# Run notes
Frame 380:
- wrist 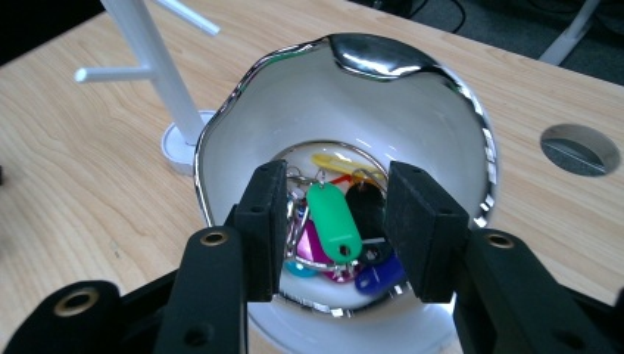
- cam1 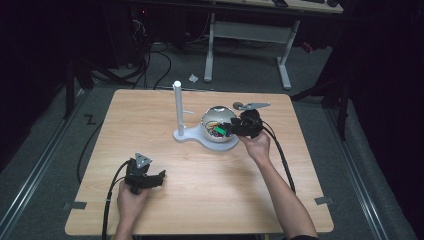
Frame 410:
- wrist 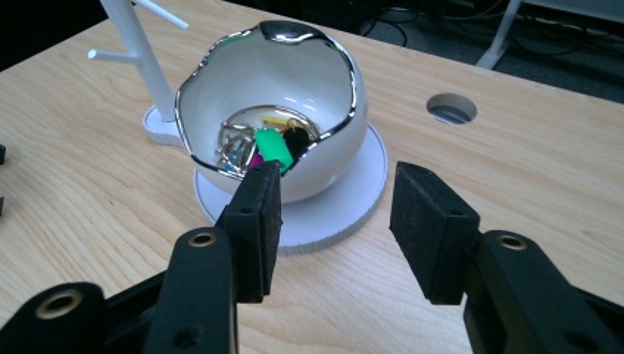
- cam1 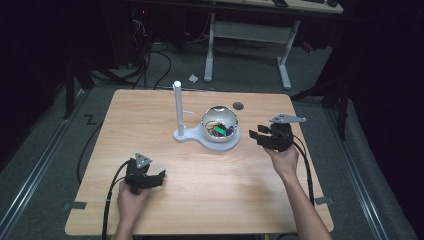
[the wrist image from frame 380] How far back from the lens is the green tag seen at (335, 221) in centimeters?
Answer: Its depth is about 16.8cm.
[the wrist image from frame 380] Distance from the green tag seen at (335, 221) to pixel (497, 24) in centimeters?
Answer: Close to 162.2cm.
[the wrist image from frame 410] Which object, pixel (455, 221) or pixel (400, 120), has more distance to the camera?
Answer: Farther: pixel (400, 120)
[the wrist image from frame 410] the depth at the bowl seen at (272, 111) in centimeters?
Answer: 28.4cm, roughly.
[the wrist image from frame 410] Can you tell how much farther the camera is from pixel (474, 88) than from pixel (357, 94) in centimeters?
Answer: It's 14.7cm farther away.
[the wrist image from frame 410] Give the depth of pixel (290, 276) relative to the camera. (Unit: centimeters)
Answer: 22.9cm from the camera.
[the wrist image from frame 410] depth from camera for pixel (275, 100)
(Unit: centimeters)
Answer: 28.6cm.
